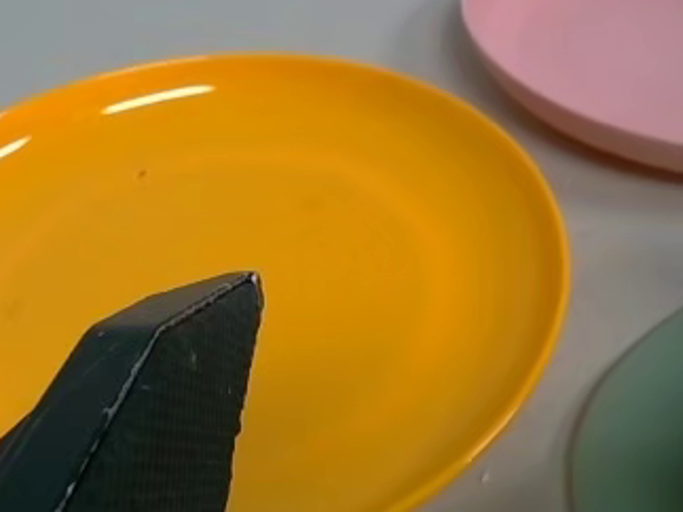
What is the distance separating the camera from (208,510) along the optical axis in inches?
3.41

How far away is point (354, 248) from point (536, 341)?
0.068 m

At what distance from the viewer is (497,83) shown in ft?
1.007

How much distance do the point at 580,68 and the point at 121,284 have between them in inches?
7.06

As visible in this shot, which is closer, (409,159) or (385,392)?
(385,392)

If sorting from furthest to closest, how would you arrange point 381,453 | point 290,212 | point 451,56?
point 451,56 > point 290,212 > point 381,453

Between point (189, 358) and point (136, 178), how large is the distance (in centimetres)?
20.4

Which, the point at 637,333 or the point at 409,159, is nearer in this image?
the point at 637,333

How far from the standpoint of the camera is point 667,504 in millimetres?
178

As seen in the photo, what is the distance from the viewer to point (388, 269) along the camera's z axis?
0.792ft

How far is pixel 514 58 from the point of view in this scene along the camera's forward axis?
12.11 inches

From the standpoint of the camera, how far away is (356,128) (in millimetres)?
285

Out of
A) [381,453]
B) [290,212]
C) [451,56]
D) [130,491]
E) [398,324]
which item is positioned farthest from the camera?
[451,56]

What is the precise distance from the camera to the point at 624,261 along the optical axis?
0.237 metres

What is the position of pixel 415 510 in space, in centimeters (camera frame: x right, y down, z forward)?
(1.7, 5.7, 18.8)

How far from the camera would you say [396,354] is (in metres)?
0.217

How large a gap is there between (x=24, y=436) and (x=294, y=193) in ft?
0.662

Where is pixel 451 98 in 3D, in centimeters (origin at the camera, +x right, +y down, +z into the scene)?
(3.7, -5.3, 27.6)

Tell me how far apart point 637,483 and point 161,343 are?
0.460ft

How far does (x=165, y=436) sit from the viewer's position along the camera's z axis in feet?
0.254

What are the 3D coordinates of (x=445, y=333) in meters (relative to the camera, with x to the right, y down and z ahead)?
(0.027, 0.020, 0.219)

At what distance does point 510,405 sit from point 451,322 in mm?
39
